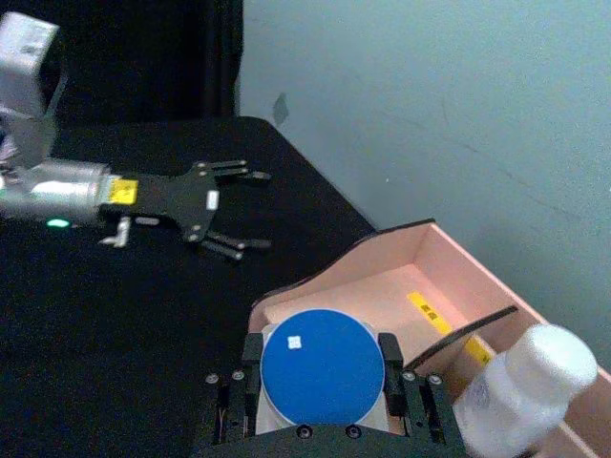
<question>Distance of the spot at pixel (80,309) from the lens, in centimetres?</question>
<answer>39.0 centimetres</answer>
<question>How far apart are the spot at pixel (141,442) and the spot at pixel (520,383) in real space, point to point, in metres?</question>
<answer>0.284 metres</answer>
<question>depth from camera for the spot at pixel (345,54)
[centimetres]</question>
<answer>56.6 centimetres</answer>
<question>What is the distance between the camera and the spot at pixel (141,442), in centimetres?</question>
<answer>30.4 centimetres</answer>
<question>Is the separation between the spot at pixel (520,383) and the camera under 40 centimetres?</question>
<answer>Yes</answer>
